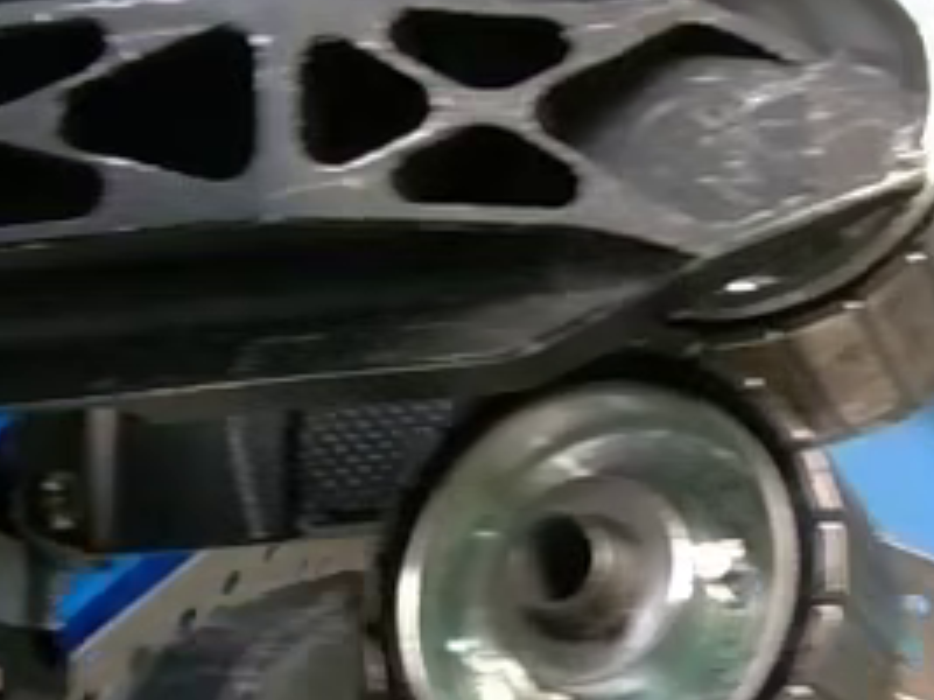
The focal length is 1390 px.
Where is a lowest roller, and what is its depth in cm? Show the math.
Pixel: (613, 596)
Edges: (383, 617), (893, 617)
Size in pixels = 893 − 383 = 510 px
Actual size ≈ 3.8 cm
Depth = focal length × actual size / size in pixels = 1390 × 3.8 / 510 = 10.4 cm
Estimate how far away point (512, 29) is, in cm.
8.8
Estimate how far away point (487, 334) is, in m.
0.089
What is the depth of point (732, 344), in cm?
9.7
